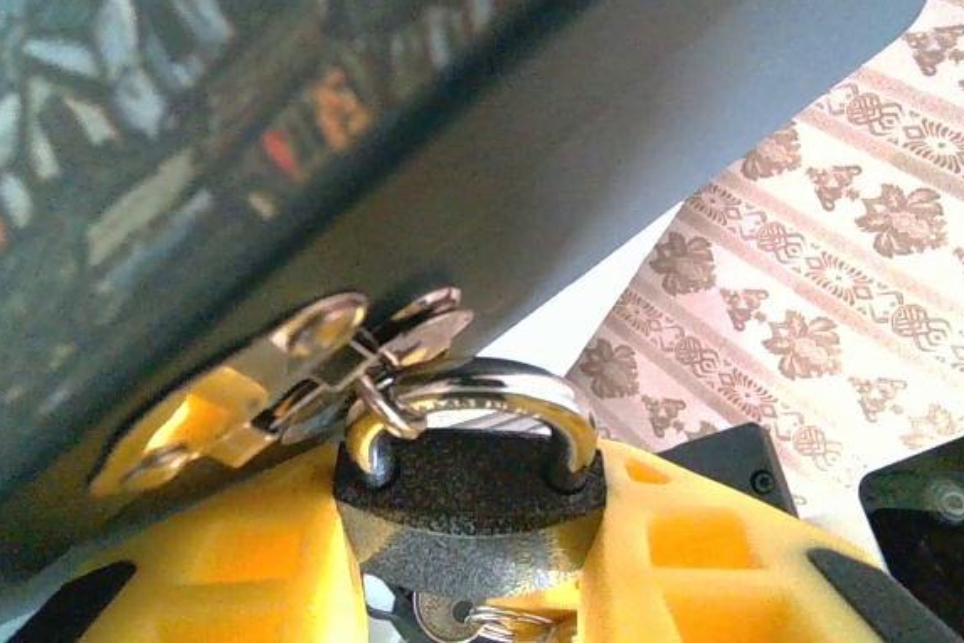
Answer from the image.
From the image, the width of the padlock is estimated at 32 mm.
